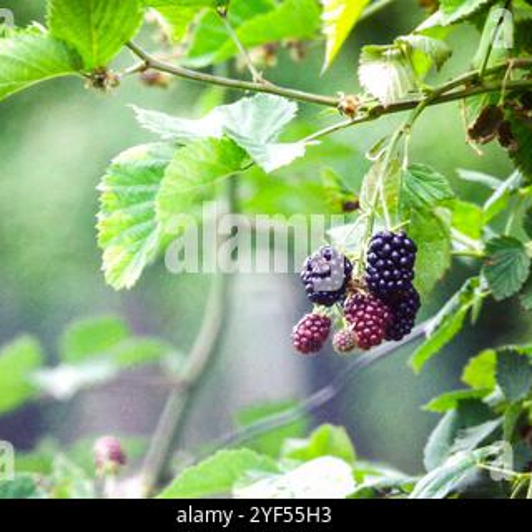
how much farther is the spot at pixel (474,248) compared to the ripe black blackberry at (389,263)
a) 16 cm b) 9 cm
=> a
Checking: how far is the green stem at (231,80) from my camera right now?
a) 113 cm b) 63 cm
=> b
Estimate the distance between the camera and the cluster of blackberries at (359,296).
a) 60 cm b) 105 cm
=> a
Give the depth of the spot at pixel (336,263) relative to the camera.
a) 60 cm b) 102 cm c) 173 cm
=> a
How far is the spot at pixel (403,170) from where the picture was taken?
a) 44 cm b) 63 cm c) 134 cm d) 92 cm
=> b
